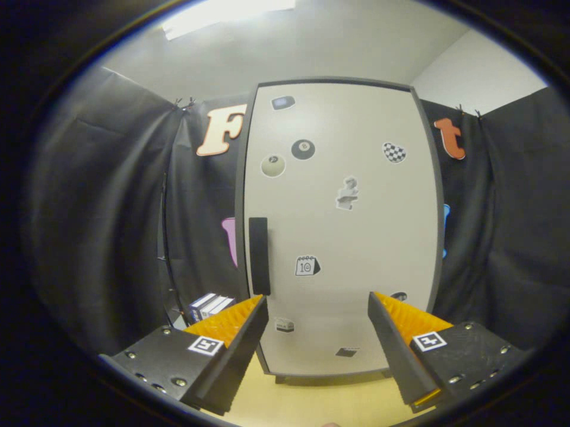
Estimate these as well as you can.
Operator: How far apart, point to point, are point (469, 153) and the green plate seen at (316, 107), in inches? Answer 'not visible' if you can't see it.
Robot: not visible
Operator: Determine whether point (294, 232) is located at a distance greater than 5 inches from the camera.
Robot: yes
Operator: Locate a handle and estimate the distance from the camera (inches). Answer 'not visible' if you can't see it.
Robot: (259, 255), 10.3 inches
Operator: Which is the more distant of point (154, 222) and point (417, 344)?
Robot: point (154, 222)
